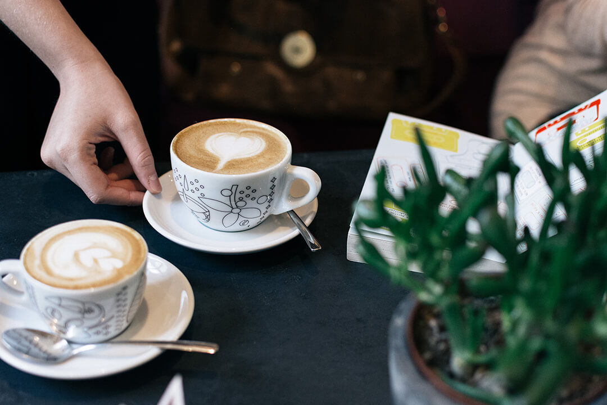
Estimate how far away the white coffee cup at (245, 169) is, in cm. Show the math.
Edge pixels: (172, 176), (319, 176)
Real size: about 17.5 cm
Size in pixels = 319 - 172 = 147 px
Focal length: about 540 px
Distance from the camera = focal length * real size / size in pixels = 540 * 17.5 / 147 = 64.3 cm
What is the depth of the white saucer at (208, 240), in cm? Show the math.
Edge pixels: (142, 206), (314, 218)
Real size: about 21.2 cm
Size in pixels = sqrt((314 - 142)^2 + (218 - 206)^2) = 172 px
Distance from the camera = focal length * real size / size in pixels = 540 * 21.2 / 172 = 66.6 cm
